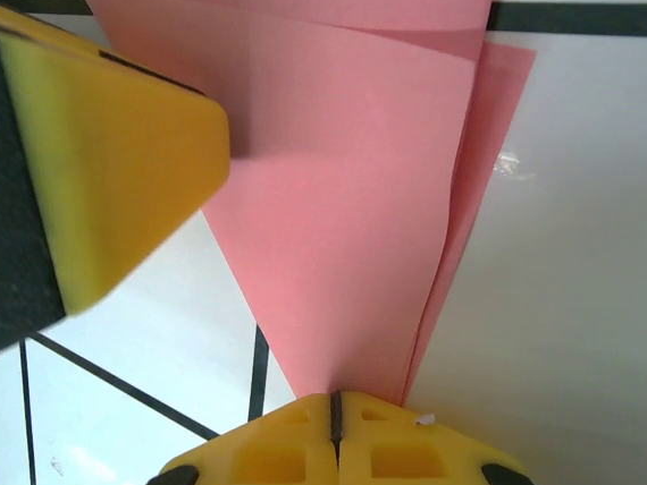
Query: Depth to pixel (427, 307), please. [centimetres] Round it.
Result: ~8 centimetres
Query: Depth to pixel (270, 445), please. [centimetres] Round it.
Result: ~7 centimetres
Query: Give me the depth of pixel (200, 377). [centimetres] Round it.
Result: ~11 centimetres
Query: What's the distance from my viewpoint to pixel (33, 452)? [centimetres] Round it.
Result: ~17 centimetres
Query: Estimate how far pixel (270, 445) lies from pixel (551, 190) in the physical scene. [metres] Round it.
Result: ~0.06 metres
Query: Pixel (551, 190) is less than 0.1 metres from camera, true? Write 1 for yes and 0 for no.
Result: 1
